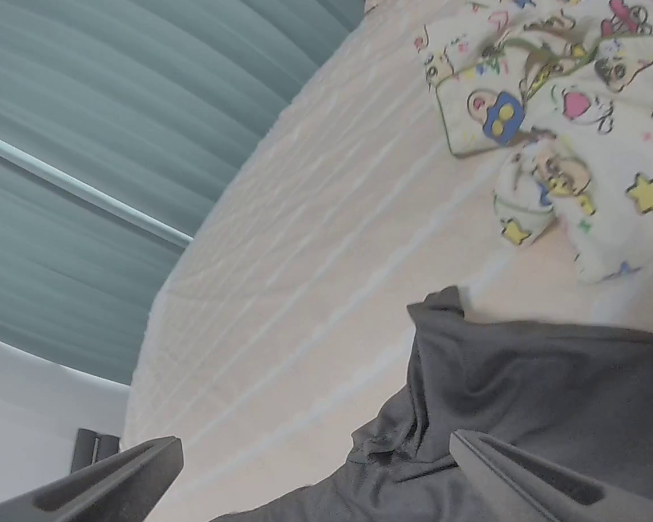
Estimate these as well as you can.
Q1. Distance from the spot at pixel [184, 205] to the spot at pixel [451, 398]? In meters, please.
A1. Roughly 1.516 m.

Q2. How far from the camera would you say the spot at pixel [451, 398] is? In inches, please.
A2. 6.1 in from the camera.

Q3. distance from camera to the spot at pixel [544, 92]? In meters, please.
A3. It's 0.176 m away.

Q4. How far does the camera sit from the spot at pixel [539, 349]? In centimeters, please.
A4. I'd estimate 13.2 cm.

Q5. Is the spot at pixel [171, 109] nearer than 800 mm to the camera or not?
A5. No.

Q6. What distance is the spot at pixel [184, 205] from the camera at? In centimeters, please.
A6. Roughly 139.8 cm from the viewpoint.

